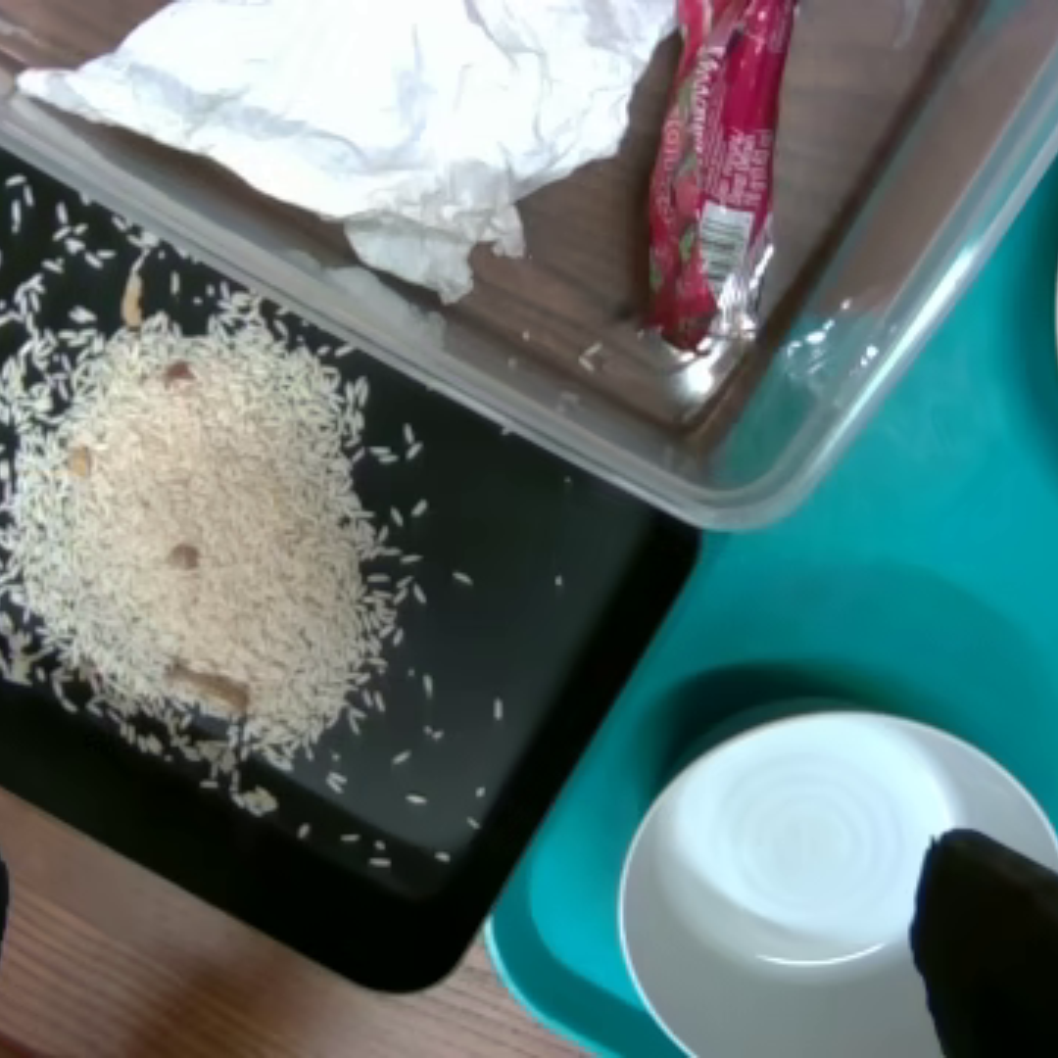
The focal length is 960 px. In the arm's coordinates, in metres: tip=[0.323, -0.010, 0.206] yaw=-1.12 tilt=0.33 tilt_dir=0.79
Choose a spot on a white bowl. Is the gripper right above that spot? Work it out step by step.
White bowl: at (792, 827)
Going straight down, the gripper lands at: (544, 533)
Gap right in the picture ≈ 0.081 m
Gap up in the picture ≈ -0.092 m
Picture right, in the arm's axes = (cos(yaw), sin(yaw)) = (cos(-1.12), sin(-1.12)) = (0.436, -0.900)
Picture up, in the arm's axes = (-sin(yaw), cos(yaw)) = (0.900, 0.436)
Move = gap right × picture right + gap up × picture up = 0.081 × (0.436, -0.900) + (-0.092) × (0.900, 0.436) = (-0.047, -0.113) m
Target = tip + move = (0.323, -0.010) + (-0.047, -0.113) = (0.276, -0.123) m
Distance to move = √((-0.047)² + (-0.113)²) = 0.122 m
Lined up (within 0.02 m)? 0.122 ≥ 0.02, so no
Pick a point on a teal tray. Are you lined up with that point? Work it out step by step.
Teal tray: at (962, 598)
Going straight down, the gripper lands at: (544, 533)
Gap right in the picture ≈ 0.128 m
Gap up in the picture ≈ -0.018 m
Picture right, in the arm's axes = (cos(yaw), sin(yaw)) = (cos(-1.12), sin(-1.12)) = (0.436, -0.900)
Picture up, in the arm's axes = (-sin(yaw), cos(yaw)) = (0.900, 0.436)
Move = gap right × picture right + gap up × picture up = 0.128 × (0.436, -0.900) + (-0.018) × (0.900, 0.436) = (0.040, -0.123) m
Target = tip + move = (0.323, -0.010) + (0.040, -0.123) = (0.363, -0.133) m
Distance to move = √(0.040² + (-0.123)²) = 0.129 m
Lined up (within 0.02 m)? 0.129 ≥ 0.02, so no
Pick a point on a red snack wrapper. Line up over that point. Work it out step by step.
Red snack wrapper: at (712, 177)
Going straight down, the gripper lands at: (544, 533)
Gap right in the picture ≈ 0.042 m
Gap up in the picture ≈ 0.098 m
Picture right, in the arm's axes = (cos(yaw), sin(yaw)) = (cos(-1.12), sin(-1.12)) = (0.436, -0.900)
Picture up, in the arm's axes = (-sin(yaw), cos(yaw)) = (0.900, 0.436)
Move = gap right × picture right + gap up × picture up = 0.042 × (0.436, -0.900) + 0.098 × (0.900, 0.436) = (0.107, 0.005) m
Target = tip + move = (0.323, -0.010) + (0.107, 0.005) = (0.430, -0.005) m
Distance to move = √(0.107² + 0.005²) = 0.107 m
Lined up before the move (within 0.02 m)? 0.107 ≥ 0.02, so no
